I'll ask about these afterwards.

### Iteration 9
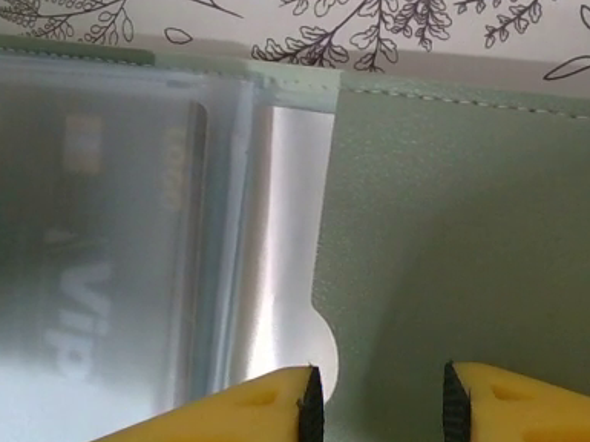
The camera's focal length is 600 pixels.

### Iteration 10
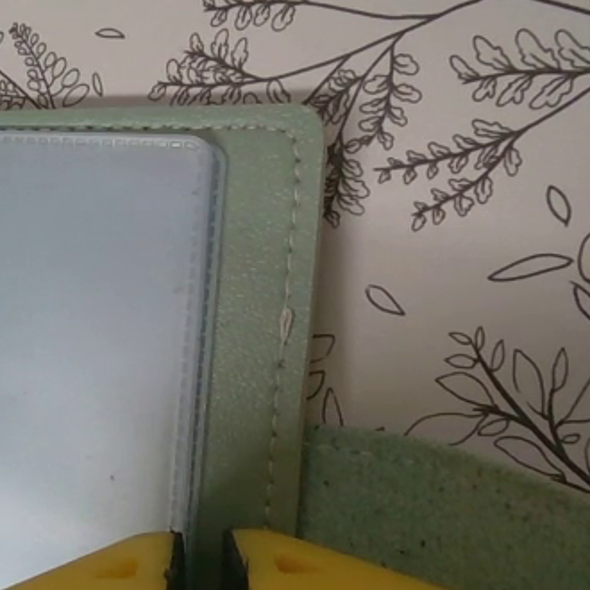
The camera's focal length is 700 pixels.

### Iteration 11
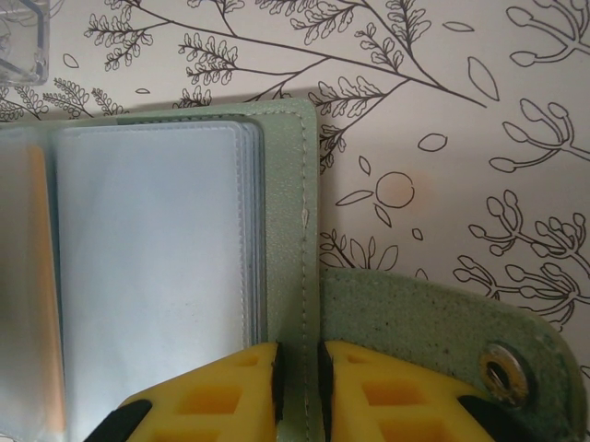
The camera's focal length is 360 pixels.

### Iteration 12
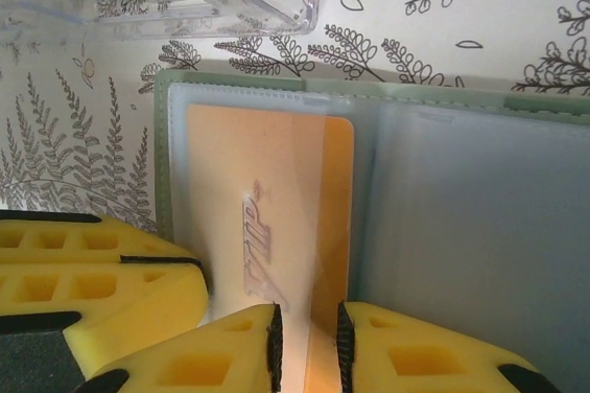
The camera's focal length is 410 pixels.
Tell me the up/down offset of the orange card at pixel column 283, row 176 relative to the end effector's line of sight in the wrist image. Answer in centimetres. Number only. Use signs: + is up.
2.8

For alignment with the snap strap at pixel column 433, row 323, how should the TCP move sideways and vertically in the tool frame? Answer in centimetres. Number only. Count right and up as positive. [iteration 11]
[2.7, 2.1]

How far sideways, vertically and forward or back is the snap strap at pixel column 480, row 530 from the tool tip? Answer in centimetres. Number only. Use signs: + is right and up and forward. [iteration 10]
[3.2, 1.2, -0.7]

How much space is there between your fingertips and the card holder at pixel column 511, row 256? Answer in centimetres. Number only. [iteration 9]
2.9

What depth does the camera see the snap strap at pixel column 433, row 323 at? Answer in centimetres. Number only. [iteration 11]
7.4

